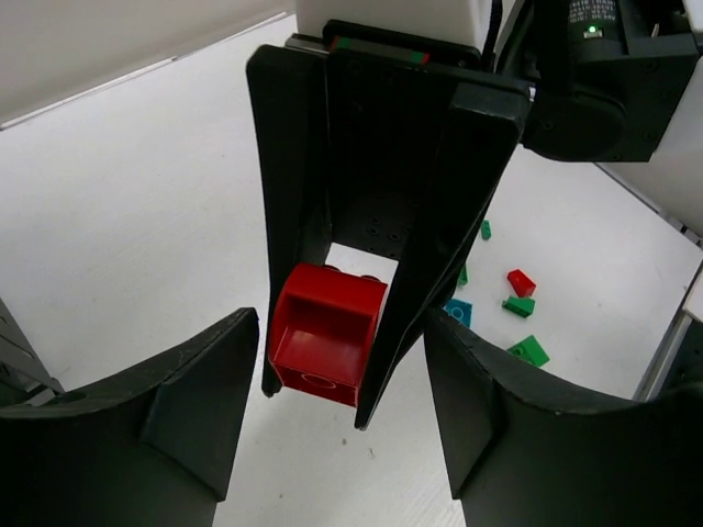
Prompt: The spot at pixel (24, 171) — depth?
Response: 45 centimetres

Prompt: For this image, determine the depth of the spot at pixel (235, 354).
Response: 12 centimetres

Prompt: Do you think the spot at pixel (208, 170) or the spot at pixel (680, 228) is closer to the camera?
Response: the spot at pixel (208, 170)

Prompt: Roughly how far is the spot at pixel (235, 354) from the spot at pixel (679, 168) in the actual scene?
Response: 75 centimetres

